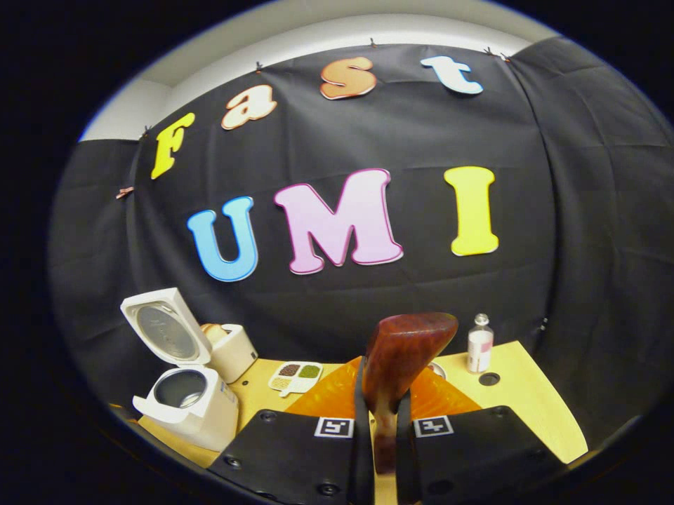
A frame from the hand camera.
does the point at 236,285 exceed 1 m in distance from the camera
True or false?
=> False
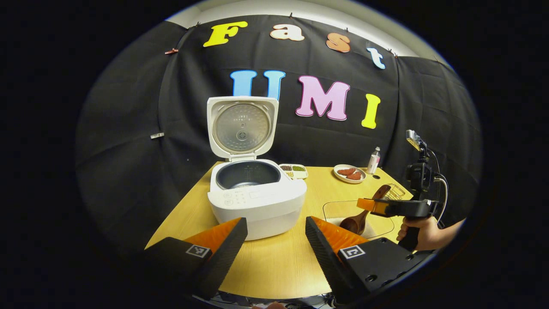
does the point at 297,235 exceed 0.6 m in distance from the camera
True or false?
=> False
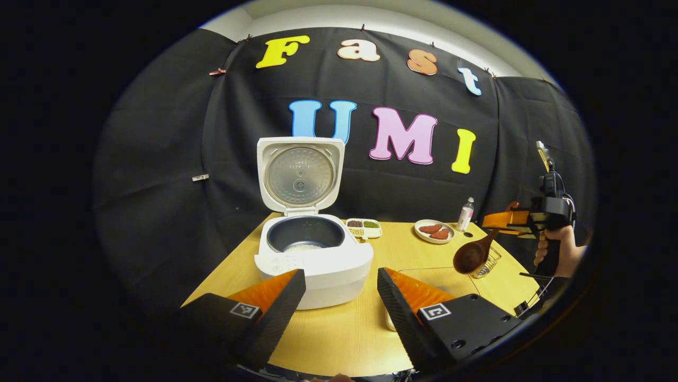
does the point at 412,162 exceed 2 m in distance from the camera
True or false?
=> False
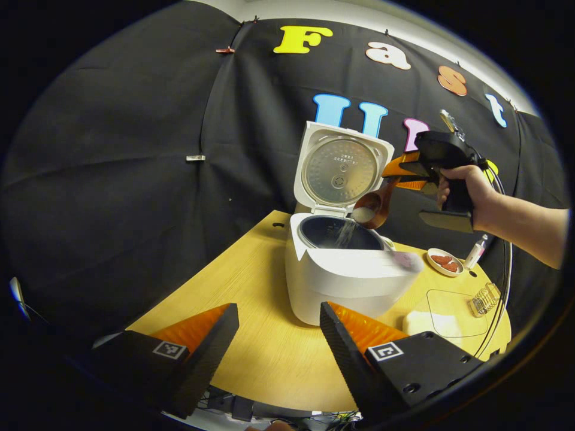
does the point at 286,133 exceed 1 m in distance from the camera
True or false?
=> False
